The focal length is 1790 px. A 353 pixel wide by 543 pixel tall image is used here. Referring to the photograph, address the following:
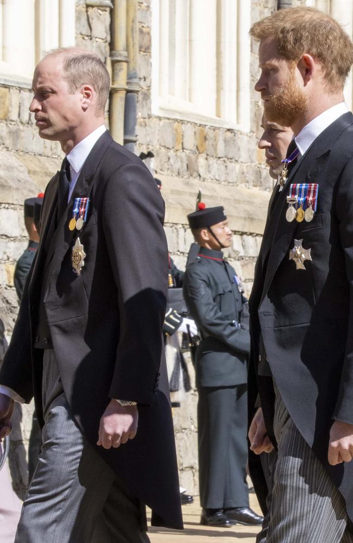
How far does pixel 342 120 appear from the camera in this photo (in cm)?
452

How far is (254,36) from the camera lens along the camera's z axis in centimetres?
472

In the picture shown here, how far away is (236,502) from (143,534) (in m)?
5.27

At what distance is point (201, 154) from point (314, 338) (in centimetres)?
1170

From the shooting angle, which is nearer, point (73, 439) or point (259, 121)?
point (73, 439)

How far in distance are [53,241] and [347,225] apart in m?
1.39

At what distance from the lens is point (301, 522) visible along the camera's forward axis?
4.22 m

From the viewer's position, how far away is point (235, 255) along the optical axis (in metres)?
16.4

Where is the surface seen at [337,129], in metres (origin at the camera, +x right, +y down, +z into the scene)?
(0.40, -0.36, 4.49)

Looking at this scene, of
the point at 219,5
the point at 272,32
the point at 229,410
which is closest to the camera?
the point at 272,32

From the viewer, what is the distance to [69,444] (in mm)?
4959

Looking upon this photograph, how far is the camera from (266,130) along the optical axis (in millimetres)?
7189

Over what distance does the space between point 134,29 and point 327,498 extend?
10200mm

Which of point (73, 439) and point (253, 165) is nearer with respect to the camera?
point (73, 439)

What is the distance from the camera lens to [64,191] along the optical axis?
17.9 feet

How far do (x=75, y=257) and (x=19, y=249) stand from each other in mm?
6350

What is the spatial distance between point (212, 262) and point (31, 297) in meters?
5.65

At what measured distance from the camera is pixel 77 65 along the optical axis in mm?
5553

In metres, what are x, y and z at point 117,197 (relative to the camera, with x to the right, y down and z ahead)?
(-0.17, -0.21, 5.14)

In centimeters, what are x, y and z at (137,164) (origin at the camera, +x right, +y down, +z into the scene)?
(-12, -32, 531)

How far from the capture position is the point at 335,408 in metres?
4.19

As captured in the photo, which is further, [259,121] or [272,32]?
[259,121]

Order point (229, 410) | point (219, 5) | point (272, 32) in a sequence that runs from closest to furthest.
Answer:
1. point (272, 32)
2. point (229, 410)
3. point (219, 5)
